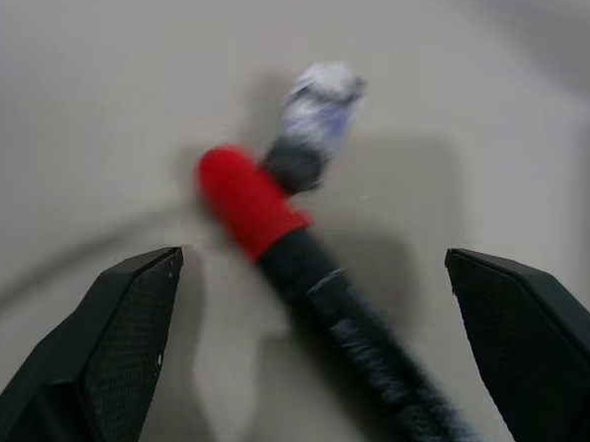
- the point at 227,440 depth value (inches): 3.5
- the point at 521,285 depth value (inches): 2.9
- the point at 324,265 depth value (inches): 3.7
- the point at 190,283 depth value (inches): 4.0
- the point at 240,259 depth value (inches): 4.1
